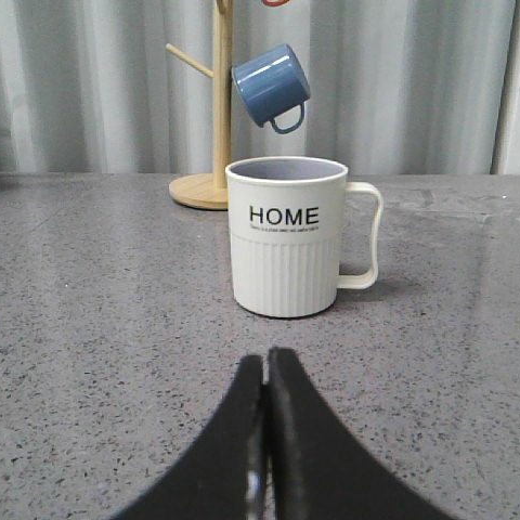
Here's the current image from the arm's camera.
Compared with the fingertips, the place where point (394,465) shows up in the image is lower.
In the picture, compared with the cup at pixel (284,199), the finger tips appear lower.
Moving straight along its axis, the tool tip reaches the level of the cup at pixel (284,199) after 8.6 inches.
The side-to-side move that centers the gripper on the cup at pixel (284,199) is 0.3 inches to the right.
